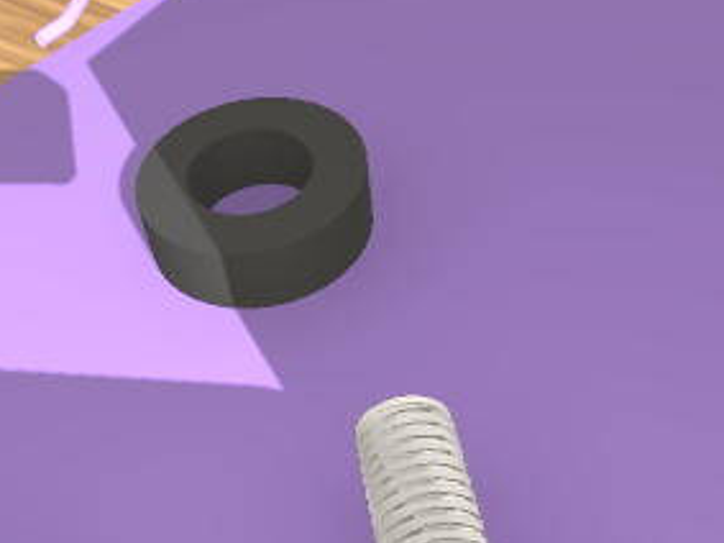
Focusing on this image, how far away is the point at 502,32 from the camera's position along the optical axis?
1.096 ft

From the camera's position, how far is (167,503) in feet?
0.750

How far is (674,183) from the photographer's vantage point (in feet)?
0.929

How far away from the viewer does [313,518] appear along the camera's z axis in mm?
224

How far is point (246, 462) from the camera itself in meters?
0.234

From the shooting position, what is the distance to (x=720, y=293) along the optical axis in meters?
0.257

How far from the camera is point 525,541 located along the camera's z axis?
0.712ft

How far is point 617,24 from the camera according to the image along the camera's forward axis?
13.03 inches

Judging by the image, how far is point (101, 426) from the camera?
9.61 inches
